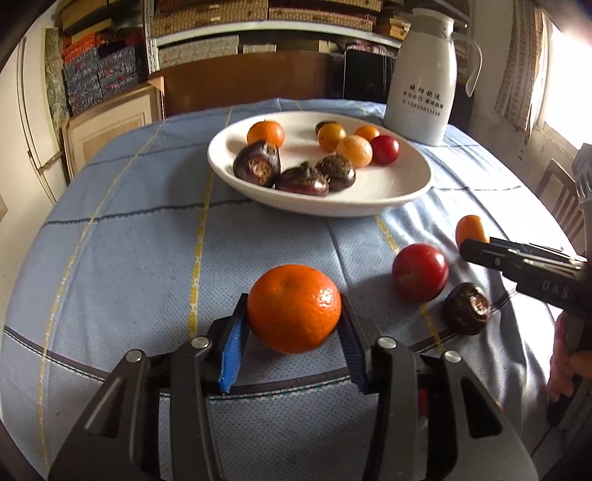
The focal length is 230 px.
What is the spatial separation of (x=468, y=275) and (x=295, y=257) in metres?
0.158

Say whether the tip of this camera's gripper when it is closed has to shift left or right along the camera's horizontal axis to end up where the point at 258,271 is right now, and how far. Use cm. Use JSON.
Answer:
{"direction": "left", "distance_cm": 2.4}

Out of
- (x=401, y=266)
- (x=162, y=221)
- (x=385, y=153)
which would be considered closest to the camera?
(x=401, y=266)

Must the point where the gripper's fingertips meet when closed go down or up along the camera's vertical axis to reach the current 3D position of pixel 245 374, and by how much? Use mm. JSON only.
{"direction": "down", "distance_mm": 39}

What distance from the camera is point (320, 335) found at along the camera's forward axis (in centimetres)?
9.0

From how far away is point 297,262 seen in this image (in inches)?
6.49

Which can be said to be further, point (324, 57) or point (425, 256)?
point (324, 57)

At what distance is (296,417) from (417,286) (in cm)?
10.7

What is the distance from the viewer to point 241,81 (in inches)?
33.22

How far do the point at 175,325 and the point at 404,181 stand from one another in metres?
0.258

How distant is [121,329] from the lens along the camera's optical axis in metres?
0.119

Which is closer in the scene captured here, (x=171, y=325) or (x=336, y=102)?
(x=171, y=325)

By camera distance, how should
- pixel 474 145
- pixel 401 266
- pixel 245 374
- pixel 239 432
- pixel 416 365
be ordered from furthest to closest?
pixel 474 145 → pixel 401 266 → pixel 245 374 → pixel 239 432 → pixel 416 365

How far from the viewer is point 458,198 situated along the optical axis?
242 mm

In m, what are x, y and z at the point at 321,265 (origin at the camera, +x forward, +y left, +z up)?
(0.164, -0.021, -0.015)

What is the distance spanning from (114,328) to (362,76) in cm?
123.6

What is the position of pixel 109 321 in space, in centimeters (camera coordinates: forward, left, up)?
(12.1, 13.6, -5.8)

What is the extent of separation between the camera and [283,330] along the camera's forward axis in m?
0.090

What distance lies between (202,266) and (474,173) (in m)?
0.452

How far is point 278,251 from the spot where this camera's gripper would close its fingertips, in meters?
0.052

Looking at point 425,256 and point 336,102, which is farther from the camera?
point 336,102

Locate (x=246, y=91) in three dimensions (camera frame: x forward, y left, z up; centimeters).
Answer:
(88.1, 21.6, 71.4)

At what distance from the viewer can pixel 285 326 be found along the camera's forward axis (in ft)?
0.294

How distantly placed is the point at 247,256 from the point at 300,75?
1.086 m

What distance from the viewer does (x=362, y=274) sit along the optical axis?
0.159 metres

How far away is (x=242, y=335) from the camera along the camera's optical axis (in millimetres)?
93

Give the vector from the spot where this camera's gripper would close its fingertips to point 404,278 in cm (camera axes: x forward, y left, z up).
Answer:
(0.4, -7.3, 1.2)
